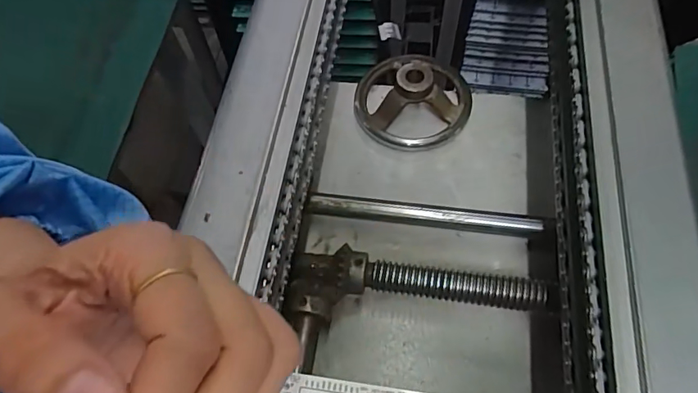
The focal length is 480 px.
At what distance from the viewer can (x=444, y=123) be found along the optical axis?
1.298 feet

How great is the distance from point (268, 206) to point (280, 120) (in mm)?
52

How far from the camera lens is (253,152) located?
25.8 centimetres

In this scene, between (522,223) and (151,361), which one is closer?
(151,361)

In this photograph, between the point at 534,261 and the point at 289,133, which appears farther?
the point at 534,261

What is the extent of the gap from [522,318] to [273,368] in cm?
21.2

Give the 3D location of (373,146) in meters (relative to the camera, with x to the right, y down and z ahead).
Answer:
(0.020, -0.041, 0.389)

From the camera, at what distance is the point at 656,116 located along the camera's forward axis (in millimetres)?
254

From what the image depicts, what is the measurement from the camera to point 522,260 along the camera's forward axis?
343mm

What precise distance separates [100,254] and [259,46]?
0.593 ft

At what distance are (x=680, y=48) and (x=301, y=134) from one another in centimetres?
21.8

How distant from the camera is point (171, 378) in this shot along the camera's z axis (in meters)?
0.132

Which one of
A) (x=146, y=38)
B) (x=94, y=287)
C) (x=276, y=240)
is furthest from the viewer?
(x=146, y=38)

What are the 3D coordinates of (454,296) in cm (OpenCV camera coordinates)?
(6.6, 6.3, 30.0)

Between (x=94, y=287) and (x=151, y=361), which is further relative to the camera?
(x=94, y=287)

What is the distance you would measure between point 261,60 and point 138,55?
0.281m

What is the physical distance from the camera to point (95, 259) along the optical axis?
15.3 centimetres

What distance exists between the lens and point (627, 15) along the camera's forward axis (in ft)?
0.938

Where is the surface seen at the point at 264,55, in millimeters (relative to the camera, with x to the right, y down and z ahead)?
(-51, -85, 291)

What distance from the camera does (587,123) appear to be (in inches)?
10.46

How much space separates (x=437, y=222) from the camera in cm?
32.5

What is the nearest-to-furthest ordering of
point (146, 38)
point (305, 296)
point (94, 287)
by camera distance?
point (94, 287) < point (305, 296) < point (146, 38)

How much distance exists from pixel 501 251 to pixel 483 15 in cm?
32.3
